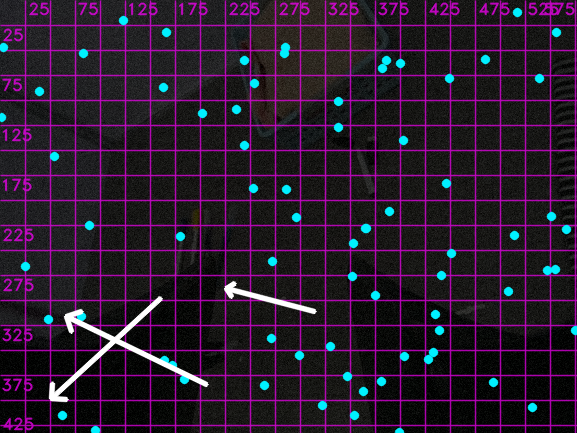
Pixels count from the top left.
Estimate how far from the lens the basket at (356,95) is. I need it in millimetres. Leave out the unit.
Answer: 486
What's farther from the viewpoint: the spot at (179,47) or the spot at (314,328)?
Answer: spot at (179,47)
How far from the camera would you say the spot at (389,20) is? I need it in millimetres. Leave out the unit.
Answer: 543
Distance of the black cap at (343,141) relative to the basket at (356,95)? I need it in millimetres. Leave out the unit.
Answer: 64
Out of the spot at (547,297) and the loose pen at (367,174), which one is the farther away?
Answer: loose pen at (367,174)
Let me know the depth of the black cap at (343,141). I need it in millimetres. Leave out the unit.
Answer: 505
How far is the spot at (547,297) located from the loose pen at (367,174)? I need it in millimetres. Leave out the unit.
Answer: 238
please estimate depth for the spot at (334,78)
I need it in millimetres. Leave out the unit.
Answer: 480
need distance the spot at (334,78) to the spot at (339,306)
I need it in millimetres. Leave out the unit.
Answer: 302
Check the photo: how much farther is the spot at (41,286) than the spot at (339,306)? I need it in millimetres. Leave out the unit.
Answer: 372
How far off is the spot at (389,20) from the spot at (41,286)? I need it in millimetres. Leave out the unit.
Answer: 906
